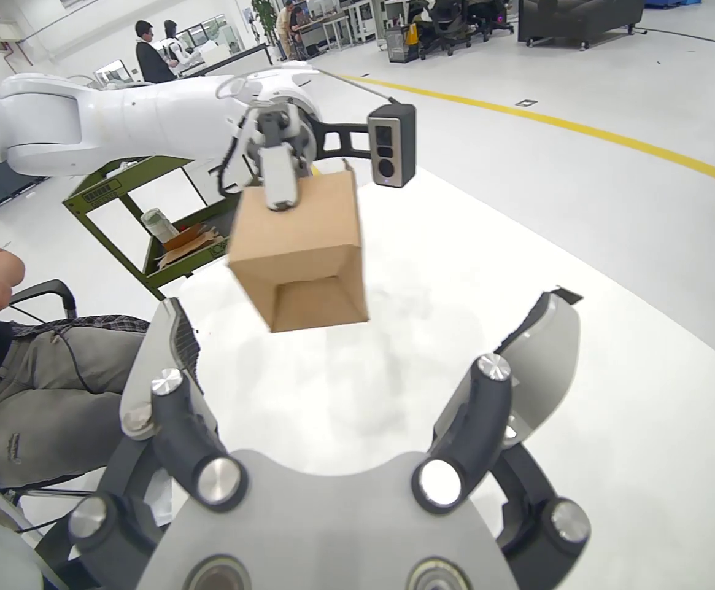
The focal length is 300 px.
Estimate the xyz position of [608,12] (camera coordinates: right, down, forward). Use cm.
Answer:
(189.5, -210.0, 187.4)

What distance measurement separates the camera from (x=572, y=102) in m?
1.709

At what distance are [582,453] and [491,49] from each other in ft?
11.740

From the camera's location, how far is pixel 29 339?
0.616 meters

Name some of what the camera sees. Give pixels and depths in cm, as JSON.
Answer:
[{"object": "carton", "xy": [298, 244], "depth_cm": 17.1}, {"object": "green cart", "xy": [104, 192], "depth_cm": 71.1}]

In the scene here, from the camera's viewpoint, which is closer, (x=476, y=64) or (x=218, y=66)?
(x=218, y=66)

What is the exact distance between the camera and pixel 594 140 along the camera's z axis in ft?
4.760

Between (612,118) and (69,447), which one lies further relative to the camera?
(612,118)

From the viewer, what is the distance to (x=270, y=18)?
145.57 inches

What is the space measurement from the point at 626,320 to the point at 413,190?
0.405 metres

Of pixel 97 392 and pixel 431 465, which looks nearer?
pixel 431 465

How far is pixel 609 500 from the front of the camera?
0.238 metres

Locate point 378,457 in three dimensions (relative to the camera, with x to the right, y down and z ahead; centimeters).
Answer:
(2.1, 16.9, 31.1)

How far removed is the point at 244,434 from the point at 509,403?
0.377m

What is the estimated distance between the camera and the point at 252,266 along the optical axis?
0.172 metres

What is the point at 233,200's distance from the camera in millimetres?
1134

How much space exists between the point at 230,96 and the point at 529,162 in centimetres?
164.2

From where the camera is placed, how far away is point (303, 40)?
372.6cm
